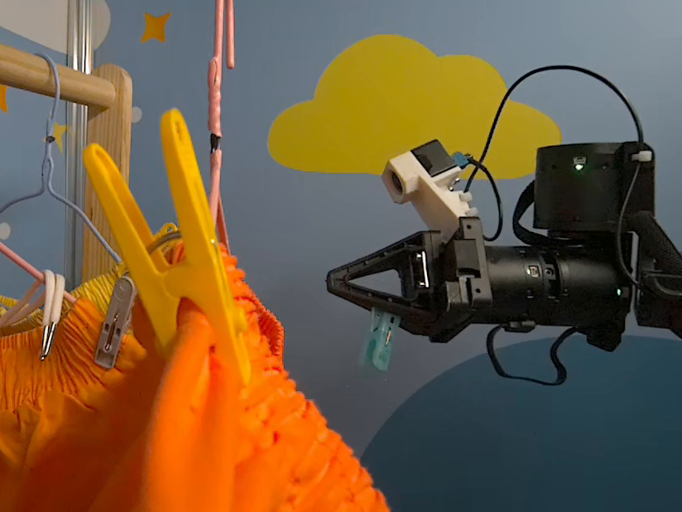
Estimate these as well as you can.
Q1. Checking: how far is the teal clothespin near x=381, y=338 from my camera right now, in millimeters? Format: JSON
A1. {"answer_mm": 480}

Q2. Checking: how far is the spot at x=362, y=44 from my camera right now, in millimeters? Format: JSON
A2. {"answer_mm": 759}

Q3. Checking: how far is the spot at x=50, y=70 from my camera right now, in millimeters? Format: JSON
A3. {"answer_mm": 397}

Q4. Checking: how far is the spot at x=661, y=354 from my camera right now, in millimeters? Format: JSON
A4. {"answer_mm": 761}

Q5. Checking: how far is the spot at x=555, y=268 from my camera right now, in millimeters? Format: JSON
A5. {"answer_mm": 465}

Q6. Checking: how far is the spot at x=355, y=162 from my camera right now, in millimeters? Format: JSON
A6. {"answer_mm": 777}

